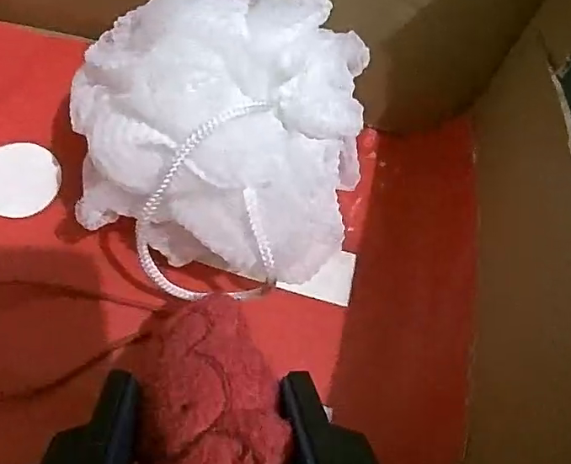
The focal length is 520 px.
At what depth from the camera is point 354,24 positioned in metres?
0.175

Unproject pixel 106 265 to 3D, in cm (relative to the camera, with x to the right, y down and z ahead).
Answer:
(-5.6, 1.0, 15.5)

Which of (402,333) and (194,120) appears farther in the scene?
(402,333)

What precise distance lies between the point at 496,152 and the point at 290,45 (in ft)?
0.259

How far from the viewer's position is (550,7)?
143 mm

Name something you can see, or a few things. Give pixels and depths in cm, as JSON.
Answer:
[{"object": "white bath pouf", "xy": [220, 139], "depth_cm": 12.5}]

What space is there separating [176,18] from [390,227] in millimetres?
105

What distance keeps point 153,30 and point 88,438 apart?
0.102m

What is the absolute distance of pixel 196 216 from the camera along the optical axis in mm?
131

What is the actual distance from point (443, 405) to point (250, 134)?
0.090 meters

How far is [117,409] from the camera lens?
0.310ft

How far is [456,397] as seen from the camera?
134 millimetres

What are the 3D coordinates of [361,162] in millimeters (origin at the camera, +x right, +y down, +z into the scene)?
(30, -28, 204)

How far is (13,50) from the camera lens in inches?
7.58

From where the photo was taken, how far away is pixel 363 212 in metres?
0.192

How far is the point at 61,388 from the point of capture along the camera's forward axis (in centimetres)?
13.2

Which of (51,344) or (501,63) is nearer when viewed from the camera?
(51,344)

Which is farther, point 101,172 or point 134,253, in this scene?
point 134,253
